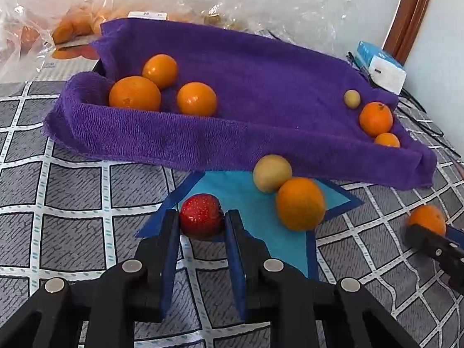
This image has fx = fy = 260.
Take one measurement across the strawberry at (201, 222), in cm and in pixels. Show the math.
Actual size ≈ 2.2 cm
Edges: (199, 194), (203, 240)
Size in the image = √((203 - 199)² + (240 - 194)²) = 46 px
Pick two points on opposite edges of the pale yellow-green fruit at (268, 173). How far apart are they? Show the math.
Actual size ≈ 2.7 cm
Edges: (255, 184), (286, 160)
Size in the image = √((286 - 255)² + (184 - 160)²) = 39 px
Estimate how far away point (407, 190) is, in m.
0.204
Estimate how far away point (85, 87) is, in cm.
16.3
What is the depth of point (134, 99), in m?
0.176
